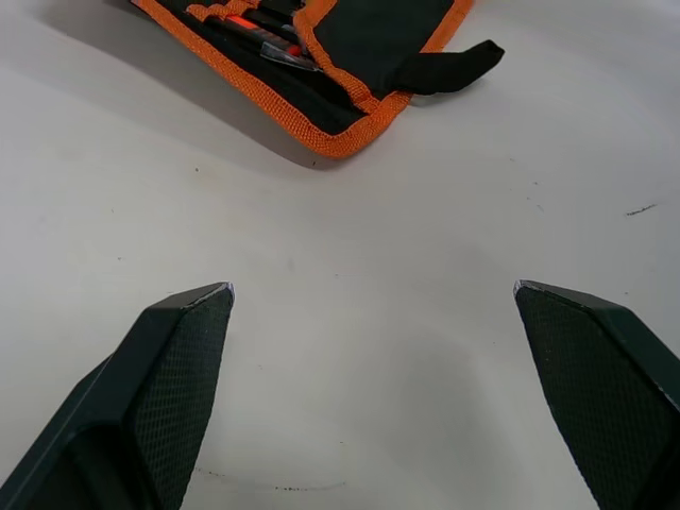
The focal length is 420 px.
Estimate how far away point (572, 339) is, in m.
0.08
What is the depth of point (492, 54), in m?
0.19
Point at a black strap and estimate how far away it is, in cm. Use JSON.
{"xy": [426, 73], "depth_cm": 18.1}
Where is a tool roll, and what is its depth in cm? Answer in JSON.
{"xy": [332, 68], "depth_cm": 17.6}
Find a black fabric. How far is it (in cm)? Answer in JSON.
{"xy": [367, 36], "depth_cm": 19.5}
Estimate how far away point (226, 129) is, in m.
0.17
